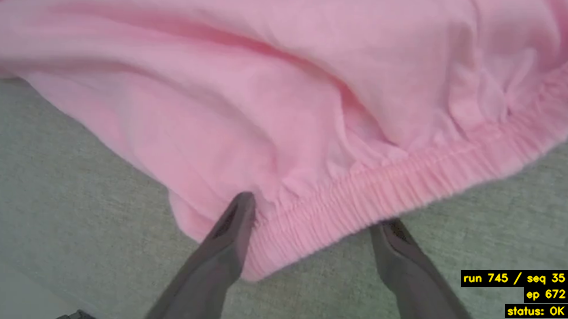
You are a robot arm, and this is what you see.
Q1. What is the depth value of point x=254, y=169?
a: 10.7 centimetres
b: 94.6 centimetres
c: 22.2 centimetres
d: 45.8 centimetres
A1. a

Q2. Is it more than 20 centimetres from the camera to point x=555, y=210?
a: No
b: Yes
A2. a

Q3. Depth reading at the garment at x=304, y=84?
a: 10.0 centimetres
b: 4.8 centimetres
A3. a

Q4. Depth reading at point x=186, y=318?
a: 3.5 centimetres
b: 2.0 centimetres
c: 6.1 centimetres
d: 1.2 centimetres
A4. c

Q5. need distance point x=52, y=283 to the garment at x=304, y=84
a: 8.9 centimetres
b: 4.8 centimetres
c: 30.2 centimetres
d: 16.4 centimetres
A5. d

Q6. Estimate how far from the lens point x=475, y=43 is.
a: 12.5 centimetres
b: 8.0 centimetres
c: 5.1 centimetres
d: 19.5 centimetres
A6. b

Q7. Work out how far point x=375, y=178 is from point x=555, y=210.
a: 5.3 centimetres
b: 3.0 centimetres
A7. a

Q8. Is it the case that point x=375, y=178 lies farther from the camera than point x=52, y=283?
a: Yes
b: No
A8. b

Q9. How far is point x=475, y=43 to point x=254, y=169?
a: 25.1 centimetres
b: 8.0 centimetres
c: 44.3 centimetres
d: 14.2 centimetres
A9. b

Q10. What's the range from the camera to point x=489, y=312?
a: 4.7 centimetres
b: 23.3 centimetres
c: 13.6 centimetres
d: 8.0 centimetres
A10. d

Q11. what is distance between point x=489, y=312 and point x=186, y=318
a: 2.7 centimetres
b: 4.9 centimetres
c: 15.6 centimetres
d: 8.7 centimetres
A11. d

